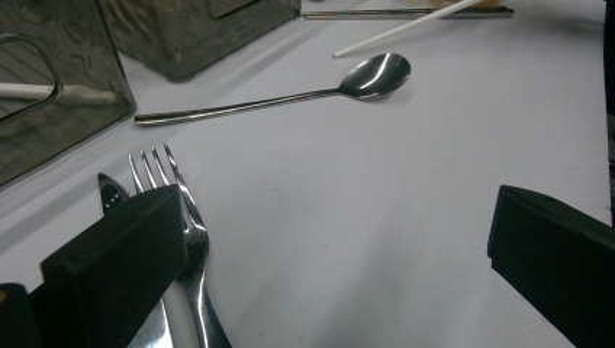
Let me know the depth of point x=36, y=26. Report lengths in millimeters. 129
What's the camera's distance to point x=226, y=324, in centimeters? 12.4
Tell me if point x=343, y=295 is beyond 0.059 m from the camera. Yes
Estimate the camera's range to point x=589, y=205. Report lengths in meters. 0.185
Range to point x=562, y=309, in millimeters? 63
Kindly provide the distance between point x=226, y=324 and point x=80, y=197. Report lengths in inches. 3.8
